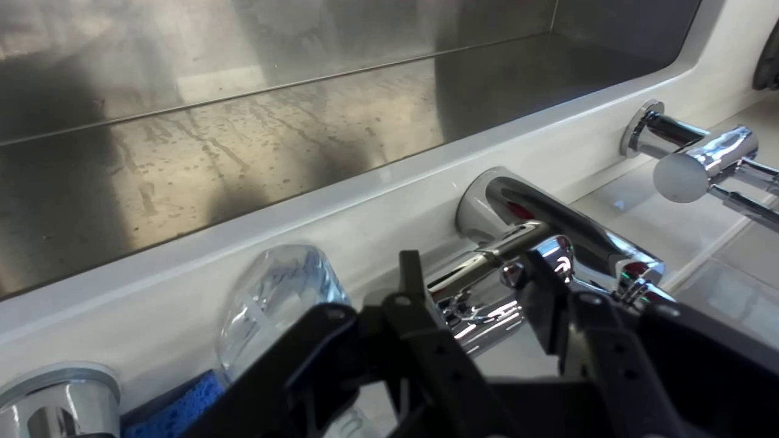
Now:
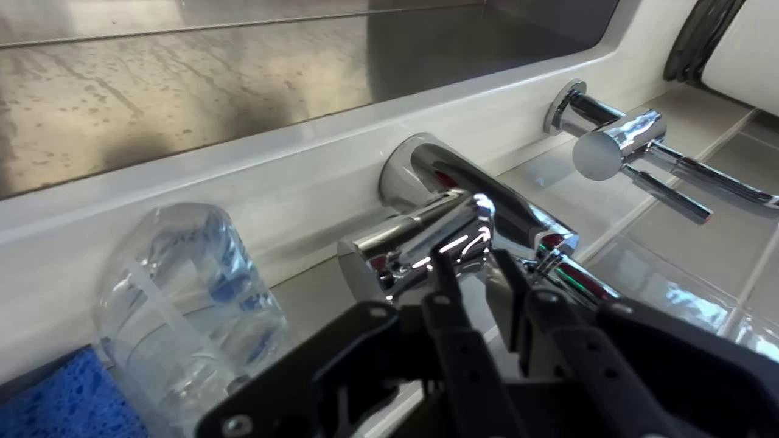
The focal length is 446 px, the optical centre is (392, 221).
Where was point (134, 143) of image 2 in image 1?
[244, 194]
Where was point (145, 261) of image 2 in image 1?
[256, 297]
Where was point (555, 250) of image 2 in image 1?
[640, 279]
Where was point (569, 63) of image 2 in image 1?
[644, 85]
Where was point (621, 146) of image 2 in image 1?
[706, 166]
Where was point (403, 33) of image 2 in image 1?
[471, 71]
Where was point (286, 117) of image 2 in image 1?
[368, 162]
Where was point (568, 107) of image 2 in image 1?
[646, 128]
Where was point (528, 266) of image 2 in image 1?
[613, 297]
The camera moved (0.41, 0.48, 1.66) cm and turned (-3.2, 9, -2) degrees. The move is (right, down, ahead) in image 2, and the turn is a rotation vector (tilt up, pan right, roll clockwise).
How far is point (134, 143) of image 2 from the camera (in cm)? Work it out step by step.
In image 1: (244, 194)
Lens distortion: small
Without the rotation = (244, 194) rotated by (3.2, -9, 2) degrees = (162, 159)
Disparity in x = 162 - 134 = 28 px
Pixels from centre = 162 - 392 = -230 px
Depth = (focal length * move right - pixels from centre * move ahead) / disparity = (446 * 0.41 - (-230) * 1.66) / 28 = (182.86 - (-381.8)) / 28 = 564.66 / 28 = 20.2 cm
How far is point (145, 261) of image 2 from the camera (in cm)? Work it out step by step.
In image 1: (256, 297)
Lens distortion: small
Without the rotation = (256, 297) rotated by (3.2, -9, 2) degrees = (174, 269)
Disparity in x = 174 - 145 = 29 px
Pixels from centre = 174 - 392 = -218 px
Depth = (focal length * move right - pixels from centre * move ahead) / disparity = (446 * 0.41 - (-218) * 1.66) / 29 = (182.86 - (-361.88)) / 29 = 544.74 / 29 = 18.8 cm
